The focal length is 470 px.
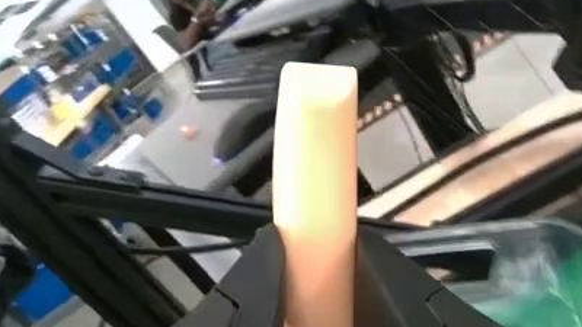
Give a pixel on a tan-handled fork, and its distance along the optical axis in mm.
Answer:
[315,199], 95 mm

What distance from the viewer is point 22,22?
12.902ft

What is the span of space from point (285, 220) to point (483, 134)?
406 millimetres

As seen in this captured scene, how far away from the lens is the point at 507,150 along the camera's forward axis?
16.43 inches

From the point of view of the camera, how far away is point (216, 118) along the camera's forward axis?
0.841 m

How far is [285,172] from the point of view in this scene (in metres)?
0.098

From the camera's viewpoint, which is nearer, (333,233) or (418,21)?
(333,233)

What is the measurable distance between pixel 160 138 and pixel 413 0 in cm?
68.1

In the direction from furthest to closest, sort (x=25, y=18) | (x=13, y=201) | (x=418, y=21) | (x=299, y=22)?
(x=25, y=18) > (x=299, y=22) > (x=418, y=21) > (x=13, y=201)

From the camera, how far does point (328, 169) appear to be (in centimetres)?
9.6

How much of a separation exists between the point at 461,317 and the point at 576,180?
325 mm

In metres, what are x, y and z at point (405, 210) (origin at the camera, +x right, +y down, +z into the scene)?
(0.098, 0.040, 0.417)

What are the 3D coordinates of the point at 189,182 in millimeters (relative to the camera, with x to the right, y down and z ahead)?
(-142, 26, 652)

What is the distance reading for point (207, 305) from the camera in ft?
0.227

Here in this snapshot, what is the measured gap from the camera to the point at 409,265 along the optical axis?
85mm

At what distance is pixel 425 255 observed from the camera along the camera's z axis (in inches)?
10.39

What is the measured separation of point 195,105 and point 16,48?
3.784 meters

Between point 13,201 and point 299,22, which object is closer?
point 13,201
